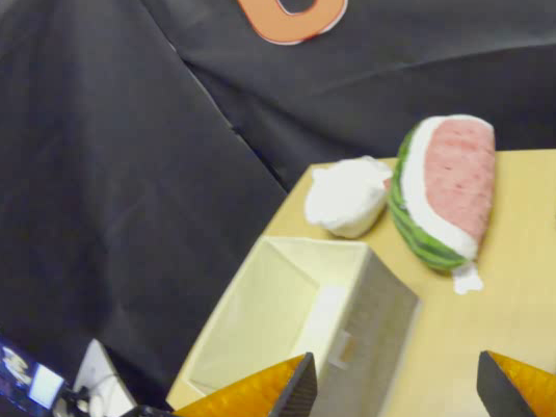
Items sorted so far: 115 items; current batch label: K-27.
Query: Compare the spot at (264, 63) with the spot at (146, 121): which one is closer to the camera?
Result: The nearer one is the spot at (264, 63).
Query: For this photo, is the wooden table @ (540, 297) or the storage box @ (307, 329) closer to the camera?
Result: The wooden table is in front.
Query: How much is the distance from the spot at (127, 296) to the storage box @ (307, 329)?
Result: Estimated: 766 mm.
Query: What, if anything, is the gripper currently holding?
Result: The gripper does not appear to be holding anything.
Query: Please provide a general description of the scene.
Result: A pale yellow-tan tabletop holds an open box, a rumpled white item, and a soft-looking object resembling a slice of watermelon. Dark fabric or sheeting hangs behind the table, with part of an orange shape visible at the top. Two orange-and-black gripper fingers extend into view along the bottom edge.
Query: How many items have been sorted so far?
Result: 115 items.
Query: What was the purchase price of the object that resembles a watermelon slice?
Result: The photo cannot show its price.
Query: What depth would a depth sensor at the camera report for the spot at (323, 125)?
Result: Close to 877 mm.
